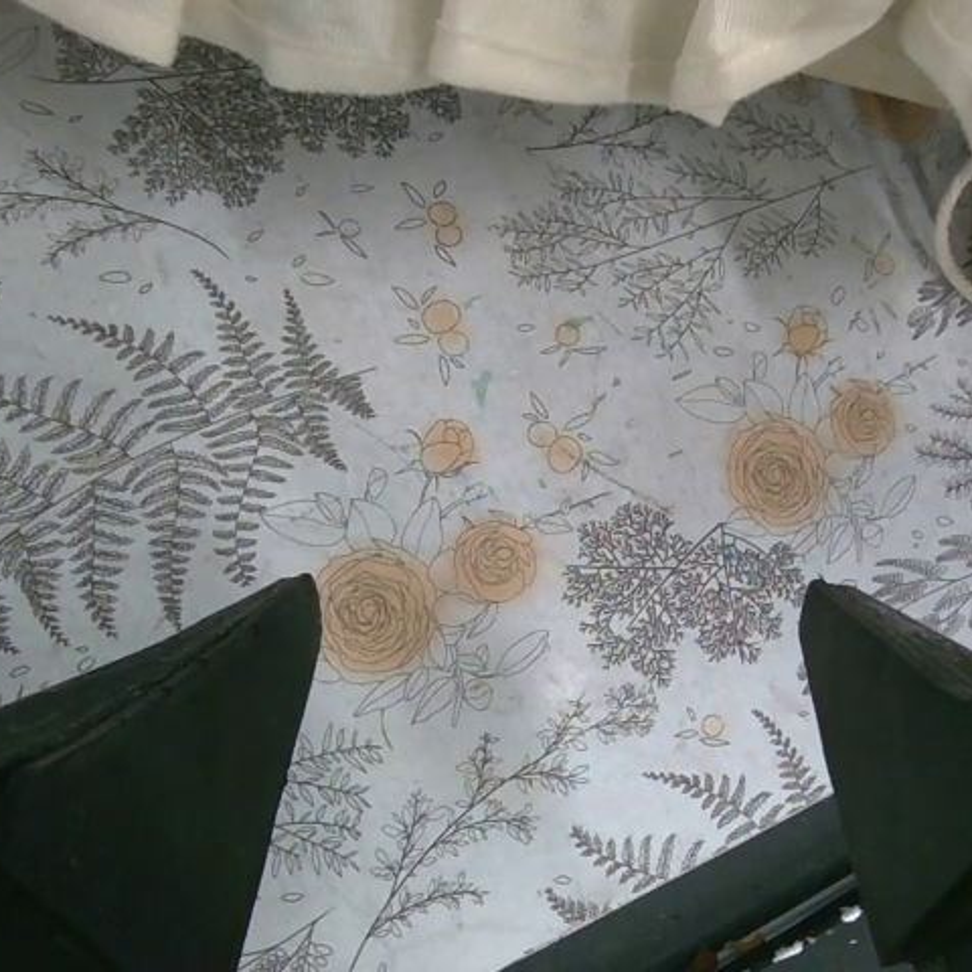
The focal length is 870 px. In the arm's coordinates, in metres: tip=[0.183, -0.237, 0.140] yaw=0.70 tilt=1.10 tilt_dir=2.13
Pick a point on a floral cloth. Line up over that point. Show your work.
Floral cloth: at (535, 365)
Spot straight below the gripper: (457, 637)
Offset right in the image ≈ 0.023 m
Offset up in the image ≈ 0.091 m
Image right, in the arm's axes = (cos(yaw), sin(yaw)) = (cos(0.70), sin(0.70)) = (0.765, 0.644)
Image up, in the arm's axes = (-sin(yaw), cos(yaw)) = (-0.644, 0.765)
Move = offset right × image right + offset up × image up = 0.023 × (0.765, 0.644) + 0.091 × (-0.644, 0.765) = (-0.041, 0.084) m
Goal = tip + move = (0.183, -0.237) + (-0.041, 0.084) = (0.142, -0.153) m
Distance to move = √((-0.041)² + 0.084²) = 0.093 m
Lined up already (within 0.02 m)? 0.093 ≥ 0.02, so no
